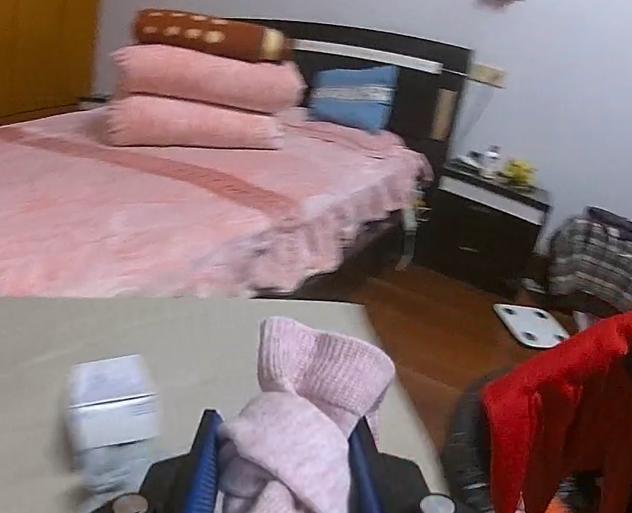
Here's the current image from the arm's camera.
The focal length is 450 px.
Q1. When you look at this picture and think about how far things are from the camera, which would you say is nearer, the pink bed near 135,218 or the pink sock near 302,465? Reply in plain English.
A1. The nearer to the camera, of the pink bed near 135,218 and the pink sock near 302,465, is the pink sock.

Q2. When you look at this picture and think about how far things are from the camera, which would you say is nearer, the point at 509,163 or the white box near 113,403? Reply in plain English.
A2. The nearer to the camera, of the point at 509,163 and the white box near 113,403, is the white box near 113,403.

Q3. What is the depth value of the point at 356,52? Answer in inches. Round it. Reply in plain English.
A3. The camera is separated from the point at 356,52 by 85 in.

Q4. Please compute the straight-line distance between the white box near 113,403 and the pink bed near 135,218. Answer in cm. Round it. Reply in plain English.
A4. The straight-line distance between the white box near 113,403 and the pink bed near 135,218 is 63 cm.

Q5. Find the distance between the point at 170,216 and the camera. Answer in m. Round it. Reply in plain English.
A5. Relative to the camera, the point at 170,216 sits at a depth of 0.86 m.

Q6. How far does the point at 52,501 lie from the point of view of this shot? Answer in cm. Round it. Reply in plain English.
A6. Seen from the camera, the point at 52,501 lies at a depth of 23 cm.

